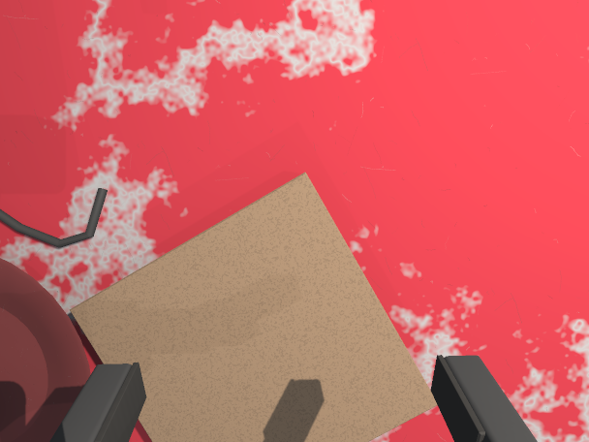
Prompt: Left or right of the gripper: the box at (260, 337)? Return JSON.
Response: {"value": "left"}

Prompt: How far is the point at (136, 265) laterally from where the fingertips are? Measure in inches. Return JSON. Count right as positive.
Response: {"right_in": -3.6}

Prompt: Work out how far left or right the point at (252, 209) is from the claw. Measure in inches. Return JSON. Use signs: + is right.
Response: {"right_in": -0.7}

Prompt: Distance of the point at (288, 126) from the gripper fingertips? Measure in inches. Return JSON.
Response: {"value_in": 5.8}

